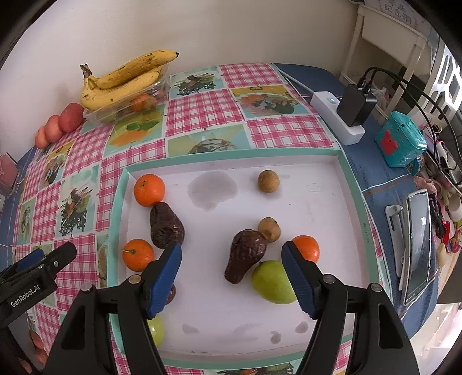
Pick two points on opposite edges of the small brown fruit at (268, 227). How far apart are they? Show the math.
True span: about 2.6 cm
Endpoints: (261, 219), (278, 238)
Apparent span = sqrt((278 - 261)^2 + (238 - 219)^2) = 25 px
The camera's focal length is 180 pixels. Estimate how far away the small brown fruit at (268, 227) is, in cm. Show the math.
Distance = focal length * true span / apparent span = 180 * 2.6 / 25 = 18.7 cm
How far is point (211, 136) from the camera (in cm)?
24.4
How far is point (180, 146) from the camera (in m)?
0.24
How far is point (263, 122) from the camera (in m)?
0.25
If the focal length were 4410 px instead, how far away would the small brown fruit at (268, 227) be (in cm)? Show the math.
Distance = focal length * true span / apparent span = 4410 * 2.6 / 25 = 458.6 cm
